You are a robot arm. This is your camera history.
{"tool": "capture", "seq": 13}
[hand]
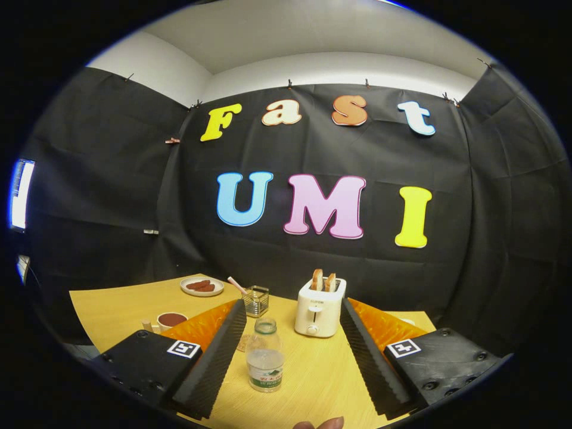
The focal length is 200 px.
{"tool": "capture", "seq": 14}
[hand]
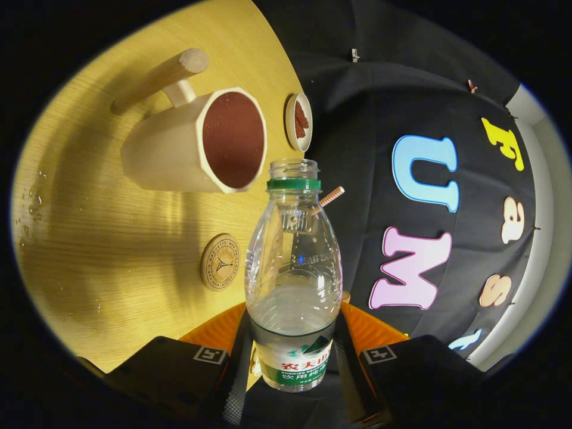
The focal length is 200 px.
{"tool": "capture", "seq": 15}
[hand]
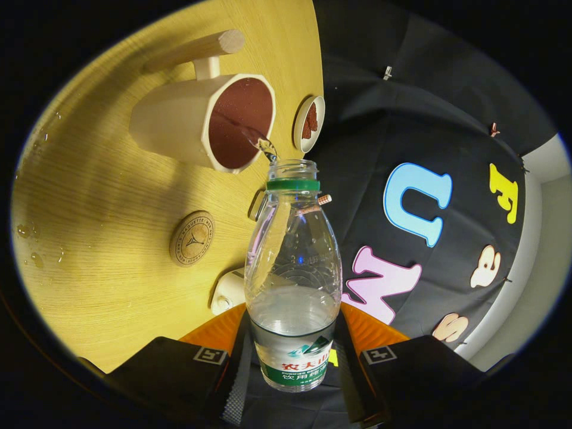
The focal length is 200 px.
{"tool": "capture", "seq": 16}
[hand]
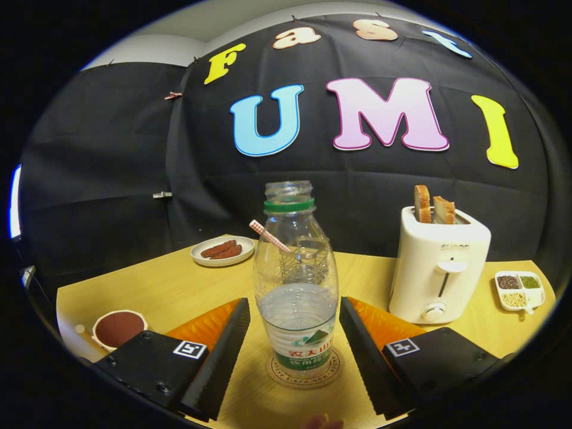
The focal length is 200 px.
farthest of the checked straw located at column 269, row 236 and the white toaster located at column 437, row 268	white toaster
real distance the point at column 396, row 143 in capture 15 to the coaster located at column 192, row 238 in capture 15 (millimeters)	824
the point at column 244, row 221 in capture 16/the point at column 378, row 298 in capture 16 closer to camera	point at column 378, row 298 in capture 16
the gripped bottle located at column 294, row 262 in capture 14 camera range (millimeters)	95
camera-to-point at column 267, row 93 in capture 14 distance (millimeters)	359
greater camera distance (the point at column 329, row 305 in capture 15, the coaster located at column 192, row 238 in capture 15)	coaster located at column 192, row 238 in capture 15
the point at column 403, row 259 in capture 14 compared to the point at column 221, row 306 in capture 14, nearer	point at column 221, row 306 in capture 14
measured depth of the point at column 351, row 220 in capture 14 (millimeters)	656
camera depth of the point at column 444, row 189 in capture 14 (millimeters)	559
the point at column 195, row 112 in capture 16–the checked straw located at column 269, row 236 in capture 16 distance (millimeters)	1132
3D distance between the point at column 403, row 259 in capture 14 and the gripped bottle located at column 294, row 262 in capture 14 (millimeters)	662
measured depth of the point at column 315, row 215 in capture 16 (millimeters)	615
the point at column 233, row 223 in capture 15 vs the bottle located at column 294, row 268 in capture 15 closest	bottle located at column 294, row 268 in capture 15
